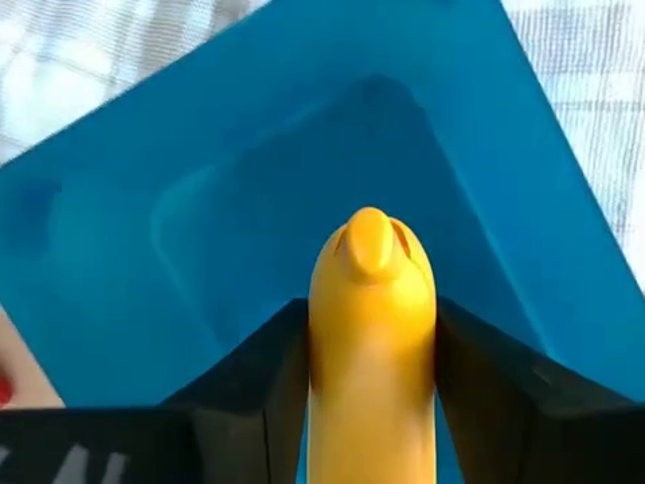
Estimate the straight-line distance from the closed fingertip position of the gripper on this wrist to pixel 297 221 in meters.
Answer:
0.065

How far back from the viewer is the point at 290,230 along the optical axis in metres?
0.165

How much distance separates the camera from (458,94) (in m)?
0.114

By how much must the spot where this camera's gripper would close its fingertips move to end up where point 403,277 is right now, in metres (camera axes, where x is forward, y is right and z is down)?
(-0.020, 0.003, -0.012)

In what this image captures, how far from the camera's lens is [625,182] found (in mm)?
140

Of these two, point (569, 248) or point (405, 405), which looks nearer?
point (405, 405)

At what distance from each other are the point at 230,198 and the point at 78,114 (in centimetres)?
7.0

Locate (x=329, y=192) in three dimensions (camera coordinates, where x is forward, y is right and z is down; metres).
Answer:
(0.161, 0.003, -0.018)

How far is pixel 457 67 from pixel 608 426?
0.299ft

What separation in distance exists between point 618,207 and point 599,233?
0.051m

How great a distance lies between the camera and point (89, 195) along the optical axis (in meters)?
0.122

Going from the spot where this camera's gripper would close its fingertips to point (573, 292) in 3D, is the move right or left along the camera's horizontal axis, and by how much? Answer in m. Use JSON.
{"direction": "right", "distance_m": 0.056}

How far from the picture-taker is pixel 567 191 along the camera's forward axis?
0.106m

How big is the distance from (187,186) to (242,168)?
0.071ft

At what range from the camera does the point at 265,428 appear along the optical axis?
0.062 metres

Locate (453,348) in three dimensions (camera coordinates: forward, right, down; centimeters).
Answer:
(8.5, 2.6, 2.1)

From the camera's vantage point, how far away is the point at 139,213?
0.502 ft

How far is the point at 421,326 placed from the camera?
90mm

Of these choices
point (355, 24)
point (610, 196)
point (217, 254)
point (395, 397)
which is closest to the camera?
point (395, 397)

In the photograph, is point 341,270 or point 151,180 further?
point 151,180

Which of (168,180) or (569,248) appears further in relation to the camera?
(168,180)

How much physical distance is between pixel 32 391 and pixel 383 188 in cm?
18.6

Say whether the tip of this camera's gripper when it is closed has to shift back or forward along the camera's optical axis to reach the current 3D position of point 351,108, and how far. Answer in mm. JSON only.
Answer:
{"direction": "forward", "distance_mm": 45}

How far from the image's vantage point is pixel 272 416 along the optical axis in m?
0.065

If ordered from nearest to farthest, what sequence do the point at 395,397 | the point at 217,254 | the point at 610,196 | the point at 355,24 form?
the point at 395,397 → the point at 355,24 → the point at 610,196 → the point at 217,254

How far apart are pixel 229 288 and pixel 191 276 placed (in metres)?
0.015

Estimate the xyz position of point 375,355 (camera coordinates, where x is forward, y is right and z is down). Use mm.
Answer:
(87, 11, 23)
